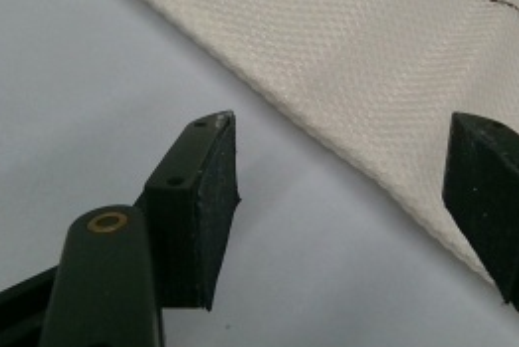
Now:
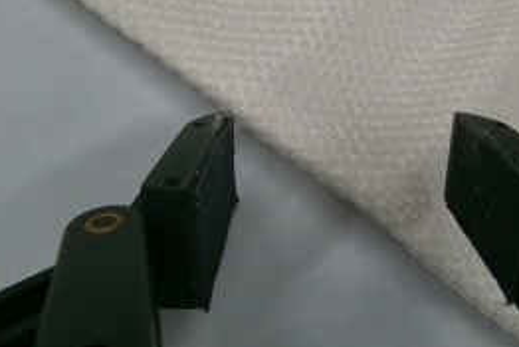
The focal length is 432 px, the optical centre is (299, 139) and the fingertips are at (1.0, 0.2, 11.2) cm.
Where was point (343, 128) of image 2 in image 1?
[356, 117]
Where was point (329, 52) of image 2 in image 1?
[344, 61]
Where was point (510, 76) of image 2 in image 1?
[477, 86]
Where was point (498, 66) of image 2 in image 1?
[469, 79]
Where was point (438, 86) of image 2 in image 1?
[425, 90]
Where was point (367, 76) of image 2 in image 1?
[372, 81]
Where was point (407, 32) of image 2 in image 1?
[401, 50]
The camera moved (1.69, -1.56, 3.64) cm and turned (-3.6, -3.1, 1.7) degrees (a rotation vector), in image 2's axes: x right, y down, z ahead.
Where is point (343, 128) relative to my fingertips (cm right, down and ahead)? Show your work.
Match in image 1: (356, 117)
Lens distortion: small
Without the rotation = (356, 117) rotated by (3.6, 3.1, -1.7) degrees = (379, 87)
Parallax in y = 87 - 128 = -41 px
Pixels from centre = 87 - 139 = -52 px
Depth = (focal length * move down - pixels from centre * move ahead) / parallax = (432 * (-1.56) - (-52) * 3.64) / (-41) = (-673.92 - (-189.28)) / (-41) = -484.64 / (-41) = 11.8 cm
Right of the camera = (x - centre x) * depth / focal length = (343 - 299) * 11.8 / 432 = 1.2 cm
Down from the camera = (y - centre y) * depth / focal length = (128 - 139) * 11.8 / 432 = -0.3 cm
Offset = (right, down, depth) - fingertips = (1.2, -0.3, 11.8) - (1.0, 0.2, 11.2) = (0.2, -0.5, 0.6) cm
Between the fingers? maybe
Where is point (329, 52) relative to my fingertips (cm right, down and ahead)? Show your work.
Match in image 1: (344, 61)
Lens distortion: small
Without the rotation = (344, 61) rotated by (3.6, 3.1, -1.7) degrees = (366, 30)
Parallax in x = 366 - 329 = 37 px
Pixels from centre = 366 - 299 = 67 px
Depth = (focal length * move right - pixels from centre * move ahead) / parallax = (432 * 1.69 - 67 * 3.64) / 37 = (730.08 - 243.88) / 37 = 486.2 / 37 = 13.1 cm
Right of the camera = (x - centre x) * depth / focal length = (329 - 299) * 13.1 / 432 = 0.9 cm
Down from the camera = (y - centre y) * depth / focal length = (52 - 139) * 13.1 / 432 = -2.6 cm
Offset = (right, down, depth) - fingertips = (0.9, -2.6, 13.1) - (1.0, 0.2, 11.2) = (-0.1, -2.8, 1.9) cm
Between the fingers? no
